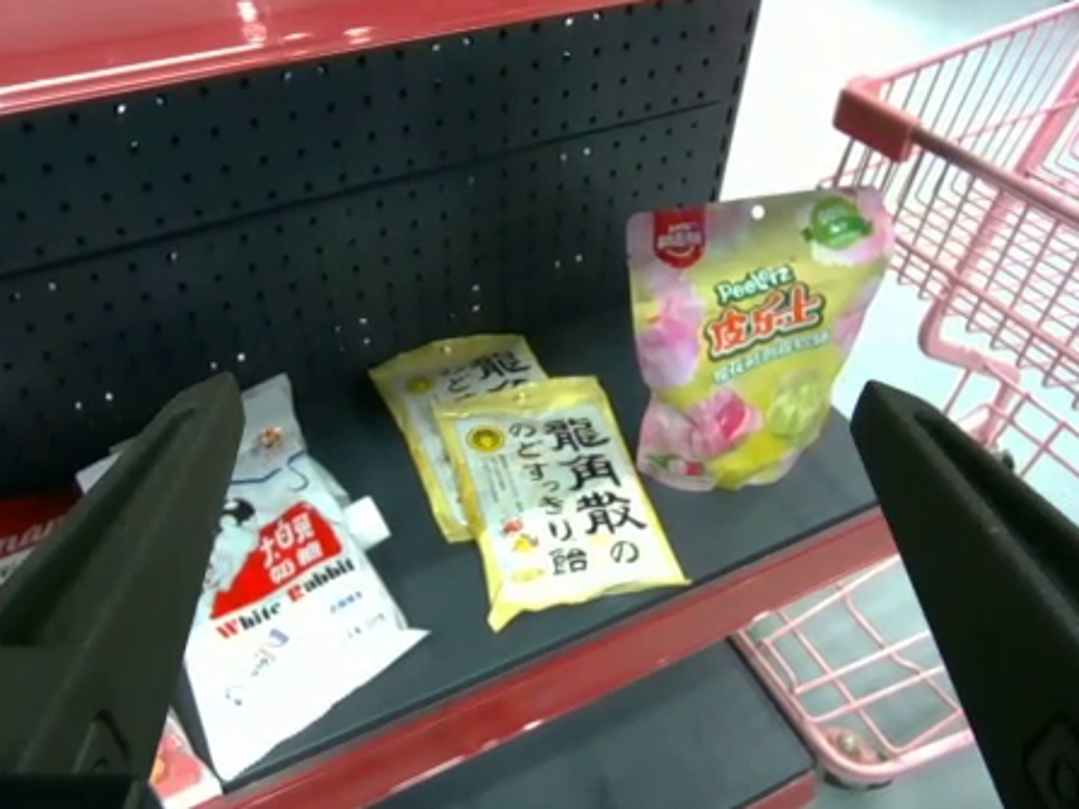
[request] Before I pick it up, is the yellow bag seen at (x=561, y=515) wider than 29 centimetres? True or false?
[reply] False.
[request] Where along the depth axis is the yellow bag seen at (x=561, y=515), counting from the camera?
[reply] 528 millimetres.
